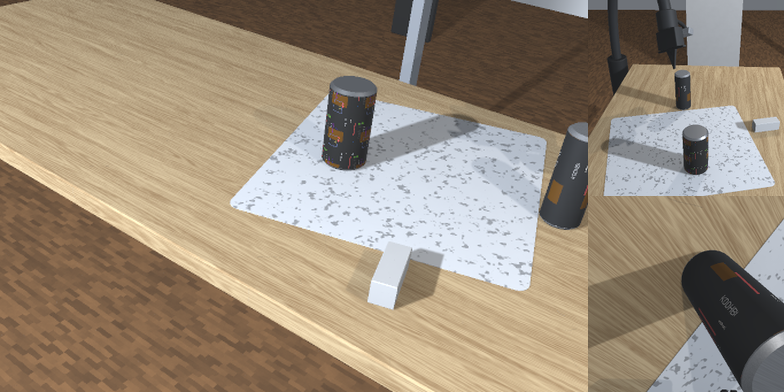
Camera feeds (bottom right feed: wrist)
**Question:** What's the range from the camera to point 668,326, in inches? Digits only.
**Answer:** 10.3

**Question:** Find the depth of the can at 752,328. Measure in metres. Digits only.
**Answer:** 0.133

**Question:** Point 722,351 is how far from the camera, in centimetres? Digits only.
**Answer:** 15.3

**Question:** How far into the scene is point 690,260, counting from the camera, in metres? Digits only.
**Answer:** 0.229

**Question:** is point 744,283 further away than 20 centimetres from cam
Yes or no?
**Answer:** no

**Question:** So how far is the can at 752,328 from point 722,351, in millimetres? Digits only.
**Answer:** 30

